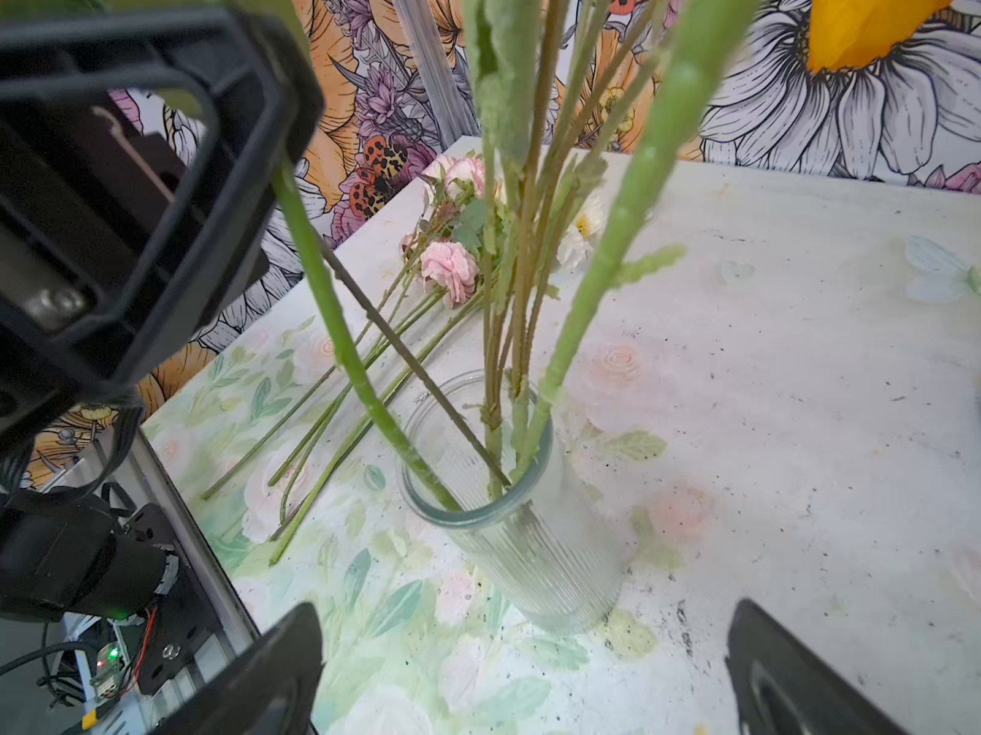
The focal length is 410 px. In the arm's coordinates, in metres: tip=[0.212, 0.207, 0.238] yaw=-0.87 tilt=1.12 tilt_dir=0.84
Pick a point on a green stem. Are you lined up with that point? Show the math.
Green stem: at (284, 174)
Spot straight below the gripper: (614, 681)
Offset right in the image ≈ -0.029 m
Offset up in the image ≈ 0.068 m
Image right, in the arm's axes = (cos(yaw), sin(yaw)) = (cos(-0.87), sin(-0.87)) = (0.645, -0.764)
Image up, in the arm's axes = (-sin(yaw), cos(yaw)) = (0.764, 0.645)
Move = offset right × image right + offset up × image up = -0.029 × (0.645, -0.764) + 0.068 × (0.764, 0.645) = (0.033, 0.066) m
Target = tip + move = (0.212, 0.207) + (0.033, 0.066) = (0.245, 0.273) m
Distance to move = √(0.033² + 0.066²) = 0.074 m
Lined up (within 0.02 m)? 0.074 ≥ 0.02, so no
